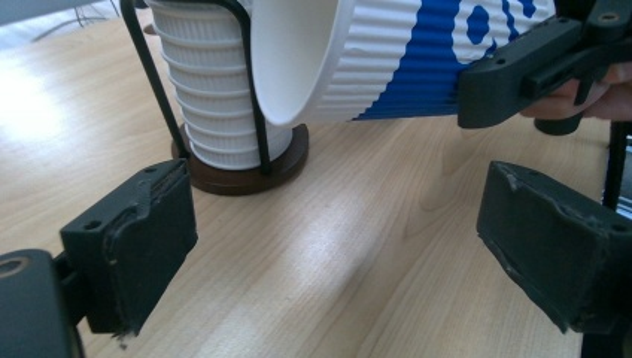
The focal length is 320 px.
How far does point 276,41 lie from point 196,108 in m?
0.09

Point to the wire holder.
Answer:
(260, 130)

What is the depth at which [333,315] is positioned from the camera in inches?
6.85

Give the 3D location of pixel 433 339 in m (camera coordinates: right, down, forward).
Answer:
(0.061, 0.083, 0.167)

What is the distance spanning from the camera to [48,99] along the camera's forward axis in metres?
0.31

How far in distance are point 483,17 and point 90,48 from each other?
1.478 ft

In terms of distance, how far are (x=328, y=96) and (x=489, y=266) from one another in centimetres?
16.9

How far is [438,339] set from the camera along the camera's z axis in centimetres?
16.7

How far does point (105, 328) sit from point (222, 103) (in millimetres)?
148

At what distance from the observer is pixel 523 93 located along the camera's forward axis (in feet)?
0.34

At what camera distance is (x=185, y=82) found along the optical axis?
0.621 feet

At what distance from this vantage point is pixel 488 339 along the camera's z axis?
0.551 feet

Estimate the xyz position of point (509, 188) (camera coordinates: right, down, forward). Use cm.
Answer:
(4.3, 0.2, 7.1)

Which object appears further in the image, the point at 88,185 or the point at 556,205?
the point at 88,185

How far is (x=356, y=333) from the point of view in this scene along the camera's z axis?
0.551ft

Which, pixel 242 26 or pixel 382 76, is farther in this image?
pixel 242 26

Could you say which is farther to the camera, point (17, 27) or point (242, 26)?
point (17, 27)

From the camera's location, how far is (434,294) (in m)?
0.18
